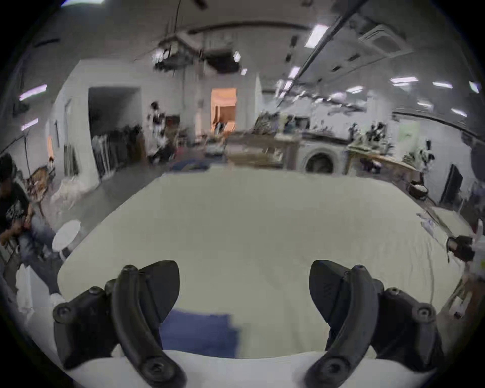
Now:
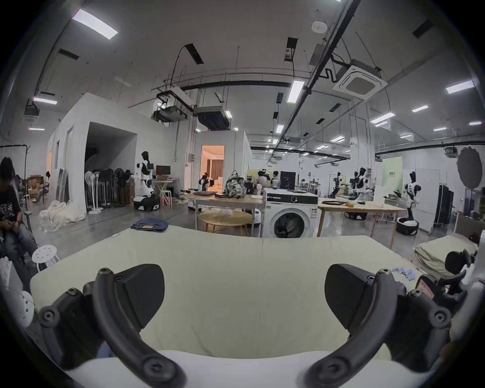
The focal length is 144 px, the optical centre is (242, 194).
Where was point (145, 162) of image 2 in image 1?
[155, 112]
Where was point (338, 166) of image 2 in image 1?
[352, 117]
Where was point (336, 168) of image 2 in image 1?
[350, 118]
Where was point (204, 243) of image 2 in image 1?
[256, 176]
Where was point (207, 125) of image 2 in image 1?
[216, 68]
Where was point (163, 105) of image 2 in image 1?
[165, 54]
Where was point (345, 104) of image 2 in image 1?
[366, 56]
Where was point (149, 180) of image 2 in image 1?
[162, 130]
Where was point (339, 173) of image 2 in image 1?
[354, 124]
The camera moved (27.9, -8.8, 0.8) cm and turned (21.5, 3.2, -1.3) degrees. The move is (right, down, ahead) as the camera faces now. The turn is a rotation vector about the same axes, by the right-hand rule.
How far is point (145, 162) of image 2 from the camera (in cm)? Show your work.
Match in image 1: (155, 112)
Lens distortion: too large to triangulate
Estimated depth ~ 310.8 cm
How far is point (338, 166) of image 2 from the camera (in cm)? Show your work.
Match in image 1: (352, 117)
Lens distortion: too large to triangulate
Estimated depth ~ 707.1 cm
